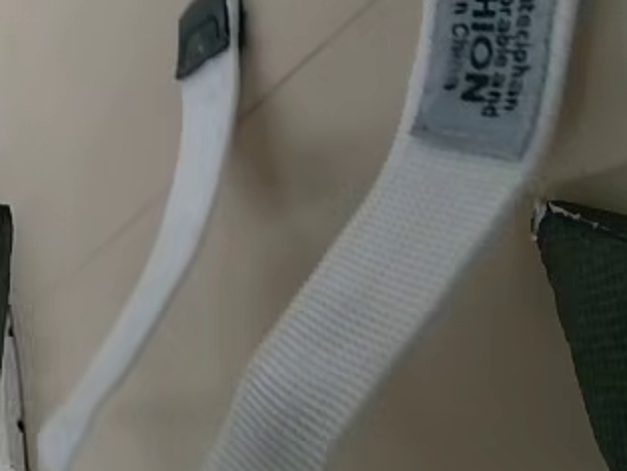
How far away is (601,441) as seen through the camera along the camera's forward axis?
0.093m

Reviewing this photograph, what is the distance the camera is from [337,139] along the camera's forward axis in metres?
0.133

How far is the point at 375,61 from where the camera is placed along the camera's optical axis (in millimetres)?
124

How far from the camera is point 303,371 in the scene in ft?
0.335

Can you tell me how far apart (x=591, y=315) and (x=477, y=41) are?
3.6cm

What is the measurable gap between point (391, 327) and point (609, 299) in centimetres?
2.5

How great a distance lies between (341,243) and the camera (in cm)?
11.0

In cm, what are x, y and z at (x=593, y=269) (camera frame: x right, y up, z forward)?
(2.9, -0.3, 8.9)

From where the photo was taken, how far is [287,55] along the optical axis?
0.143 m

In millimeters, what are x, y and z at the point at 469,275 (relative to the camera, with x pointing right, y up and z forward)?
(19, -5, 101)

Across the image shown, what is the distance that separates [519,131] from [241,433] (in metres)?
0.051

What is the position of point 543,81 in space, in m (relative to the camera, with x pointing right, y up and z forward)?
(0.027, 0.019, 0.097)

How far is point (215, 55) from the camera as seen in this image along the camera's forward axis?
156mm

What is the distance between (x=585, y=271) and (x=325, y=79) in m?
0.061

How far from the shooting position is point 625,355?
8.6 centimetres

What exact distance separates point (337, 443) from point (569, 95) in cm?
5.0

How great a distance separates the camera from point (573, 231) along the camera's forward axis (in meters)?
0.090
